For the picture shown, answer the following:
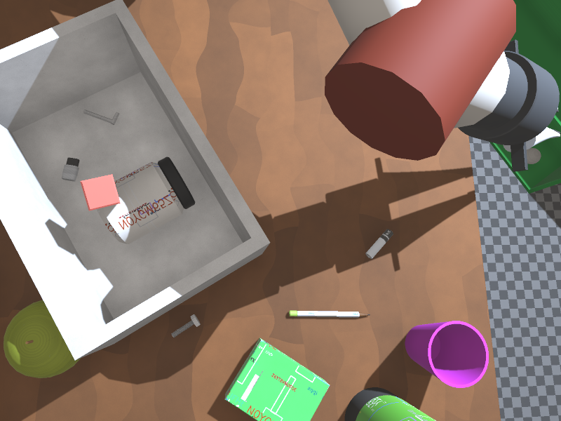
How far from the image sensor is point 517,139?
393 mm

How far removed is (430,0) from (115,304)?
0.436 metres

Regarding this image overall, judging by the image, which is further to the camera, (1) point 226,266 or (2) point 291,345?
(2) point 291,345

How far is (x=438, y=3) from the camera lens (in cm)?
26.3

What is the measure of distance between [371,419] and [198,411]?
0.195 meters

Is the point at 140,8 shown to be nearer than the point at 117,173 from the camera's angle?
No

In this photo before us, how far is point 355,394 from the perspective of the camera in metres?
0.494

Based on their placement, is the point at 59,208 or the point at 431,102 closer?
the point at 431,102

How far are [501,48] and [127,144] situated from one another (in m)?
0.419

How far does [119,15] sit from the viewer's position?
1.398 ft

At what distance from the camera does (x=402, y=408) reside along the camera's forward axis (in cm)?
40.6

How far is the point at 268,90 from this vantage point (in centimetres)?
55.8

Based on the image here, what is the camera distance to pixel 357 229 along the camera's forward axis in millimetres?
534

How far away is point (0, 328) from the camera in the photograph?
46.5 cm

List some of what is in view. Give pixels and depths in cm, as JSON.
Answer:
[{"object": "box", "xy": [275, 386], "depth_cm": 45.8}, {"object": "hex key", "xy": [102, 117], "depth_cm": 51.8}, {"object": "pencil", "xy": [327, 313], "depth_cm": 50.2}, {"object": "jar", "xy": [146, 201], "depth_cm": 44.1}]

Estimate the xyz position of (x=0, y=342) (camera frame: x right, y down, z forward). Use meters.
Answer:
(-0.315, 0.148, 0.462)

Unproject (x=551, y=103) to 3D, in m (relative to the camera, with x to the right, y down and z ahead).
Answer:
(0.246, -0.097, 0.374)

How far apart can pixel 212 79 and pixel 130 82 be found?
0.347 ft
